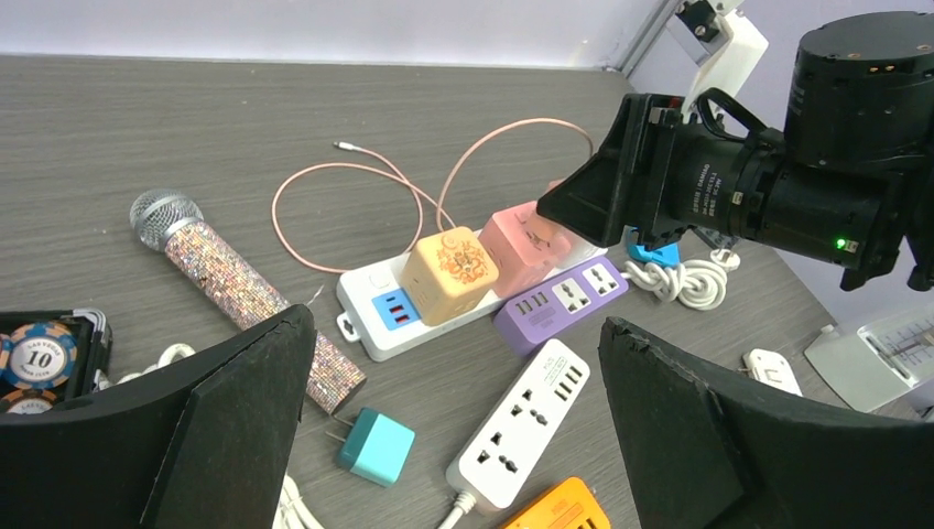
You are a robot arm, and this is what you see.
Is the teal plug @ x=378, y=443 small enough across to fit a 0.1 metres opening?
Yes.
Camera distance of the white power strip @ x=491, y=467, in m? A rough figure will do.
The depth is 0.35 metres.
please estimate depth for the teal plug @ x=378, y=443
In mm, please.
It's 339 millimetres away.
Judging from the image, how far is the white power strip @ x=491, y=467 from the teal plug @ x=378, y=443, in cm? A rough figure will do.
About 9 centimetres, straight-line.
